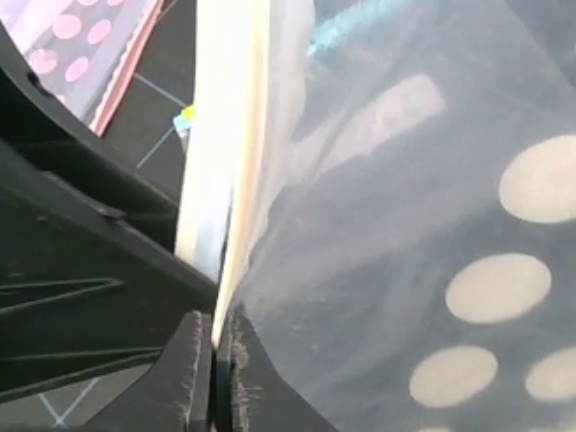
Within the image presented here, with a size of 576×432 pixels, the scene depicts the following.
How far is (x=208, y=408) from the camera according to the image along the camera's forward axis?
9.7 cm

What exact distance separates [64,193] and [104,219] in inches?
0.44

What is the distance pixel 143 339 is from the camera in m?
0.17

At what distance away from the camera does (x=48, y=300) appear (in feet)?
0.52

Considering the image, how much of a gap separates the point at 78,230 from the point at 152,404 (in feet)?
0.23

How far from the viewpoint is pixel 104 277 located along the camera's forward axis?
160 mm

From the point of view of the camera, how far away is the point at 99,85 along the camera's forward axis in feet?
1.83

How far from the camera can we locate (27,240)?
0.499 ft

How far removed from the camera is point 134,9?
586mm

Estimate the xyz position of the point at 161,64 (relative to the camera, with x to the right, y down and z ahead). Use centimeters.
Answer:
(-10.1, -12.0, 54.8)

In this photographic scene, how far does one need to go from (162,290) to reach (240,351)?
52mm

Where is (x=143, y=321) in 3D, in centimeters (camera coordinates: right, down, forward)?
(-3.6, 2.6, 16.7)

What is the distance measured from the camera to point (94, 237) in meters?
0.15

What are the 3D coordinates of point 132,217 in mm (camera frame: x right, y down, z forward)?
(-43, 1, 186)

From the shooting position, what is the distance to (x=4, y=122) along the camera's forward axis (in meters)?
0.17

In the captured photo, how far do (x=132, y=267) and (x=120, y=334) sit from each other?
0.79 inches
